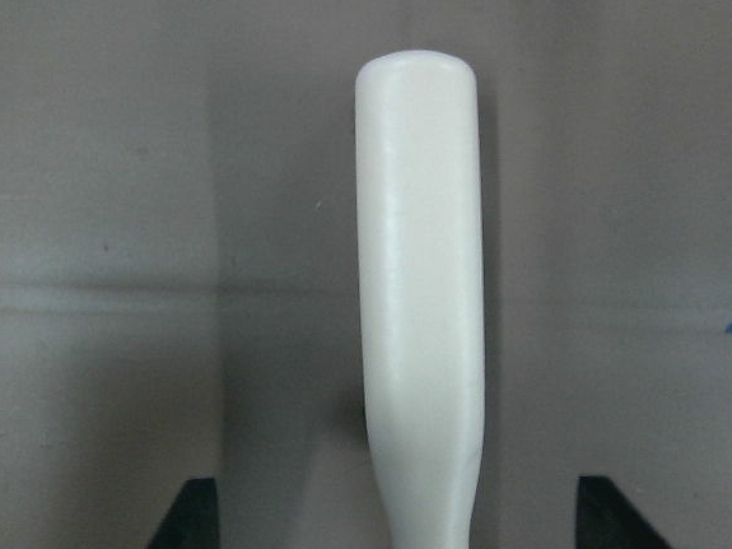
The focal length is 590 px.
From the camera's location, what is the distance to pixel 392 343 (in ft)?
0.593

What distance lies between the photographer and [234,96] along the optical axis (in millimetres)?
232

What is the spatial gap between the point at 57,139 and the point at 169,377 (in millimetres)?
103

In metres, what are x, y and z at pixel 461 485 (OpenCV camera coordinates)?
(0.030, 0.066, 0.183)

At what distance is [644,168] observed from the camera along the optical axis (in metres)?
0.244

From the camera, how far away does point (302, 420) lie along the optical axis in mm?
236

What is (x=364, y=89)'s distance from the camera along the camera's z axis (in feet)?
0.601

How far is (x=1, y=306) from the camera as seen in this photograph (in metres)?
0.228

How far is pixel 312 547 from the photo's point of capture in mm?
237

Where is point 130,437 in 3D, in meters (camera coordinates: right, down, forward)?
(-0.093, 0.065, 0.232)

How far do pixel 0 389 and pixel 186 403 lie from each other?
0.072m

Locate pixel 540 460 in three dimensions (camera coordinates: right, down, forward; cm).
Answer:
(7.1, 7.6, 24.3)

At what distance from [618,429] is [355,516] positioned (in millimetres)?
113

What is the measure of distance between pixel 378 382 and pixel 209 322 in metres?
0.084

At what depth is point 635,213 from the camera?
244mm

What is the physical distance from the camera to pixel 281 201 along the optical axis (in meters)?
0.234

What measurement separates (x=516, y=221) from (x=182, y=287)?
5.36 inches

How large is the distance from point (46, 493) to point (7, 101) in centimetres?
15.5
